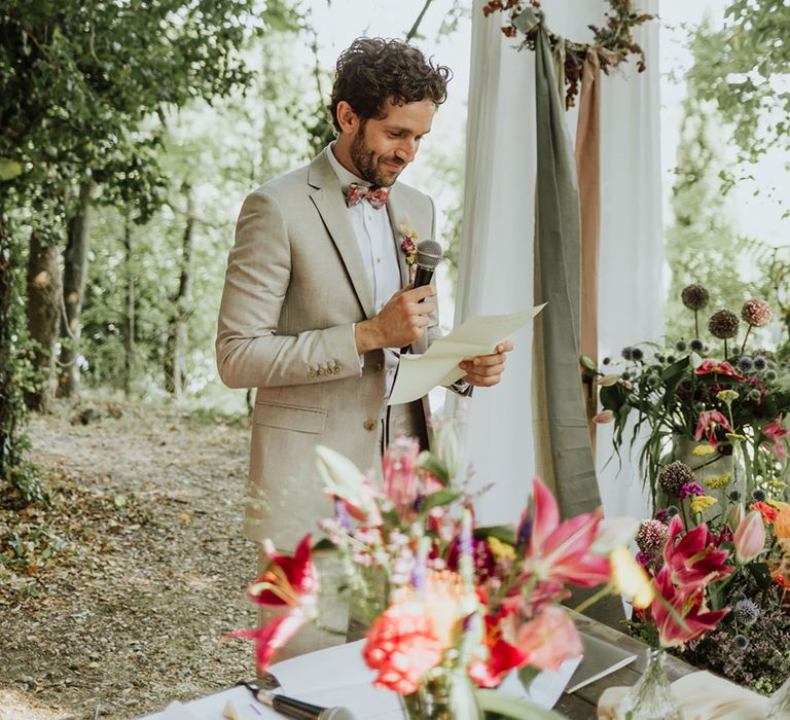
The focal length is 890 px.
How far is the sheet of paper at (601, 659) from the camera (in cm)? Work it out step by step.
Edges: (584, 632), (568, 694)
True size ≈ 8.8 cm
Size in the image = √((584 − 568)² + (694 − 632)²) = 64 px
Depth = focal length × true size / size in the image = 890 × 8.8 / 64 = 122.4 cm
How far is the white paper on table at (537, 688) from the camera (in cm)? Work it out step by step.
Edges: (497, 690), (573, 674)
True size ≈ 10.0 cm
Size in the image = √((573 − 497)² + (690 − 674)²) = 78 px
Depth = focal length × true size / size in the image = 890 × 10.0 / 78 = 114.1 cm
